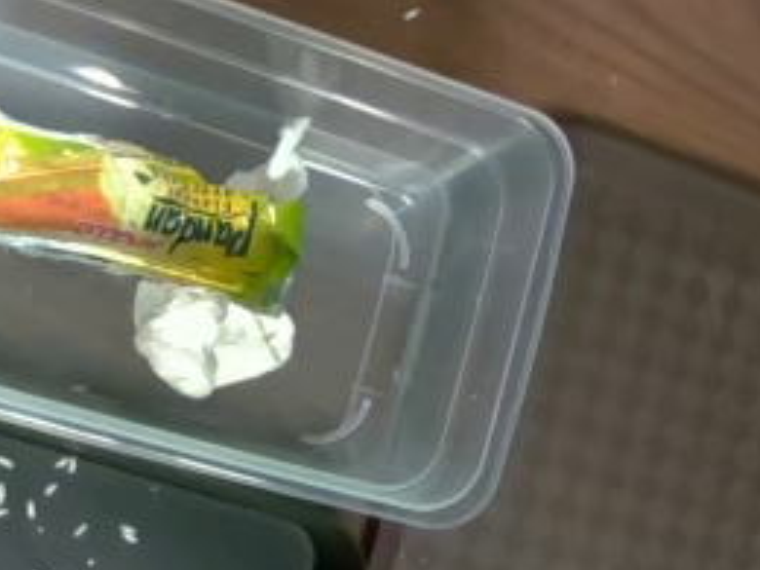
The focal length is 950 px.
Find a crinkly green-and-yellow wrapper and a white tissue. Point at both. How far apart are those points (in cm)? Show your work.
Crinkly green-and-yellow wrapper: pixel (80, 197), depth: about 33.6 cm
White tissue: pixel (211, 343), depth: about 34.4 cm
Offset across the image: about 6.9 cm
Depth offset = 34.4 - 33.6 = 0.8 cm
Total distance = sqrt(offset across the image^2 + depth offset^2) = sqrt(6.9^2 + 0.8^2) = 6.9 cm
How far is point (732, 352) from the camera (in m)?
0.416
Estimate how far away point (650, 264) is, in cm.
41.1
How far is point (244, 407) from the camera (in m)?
0.375
